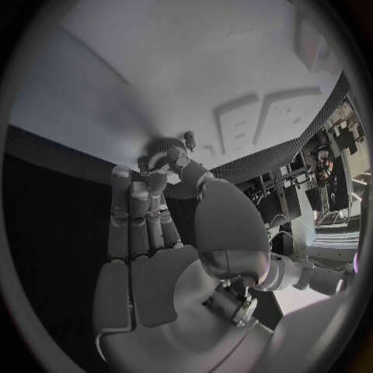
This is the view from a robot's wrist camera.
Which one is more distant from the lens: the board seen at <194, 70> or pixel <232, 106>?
pixel <232, 106>
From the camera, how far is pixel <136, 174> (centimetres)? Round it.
21
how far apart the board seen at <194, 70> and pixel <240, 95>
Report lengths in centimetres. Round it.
6
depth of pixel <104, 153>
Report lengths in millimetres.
120
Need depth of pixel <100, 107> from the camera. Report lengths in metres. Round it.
0.06
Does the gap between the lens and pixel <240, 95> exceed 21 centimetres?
no
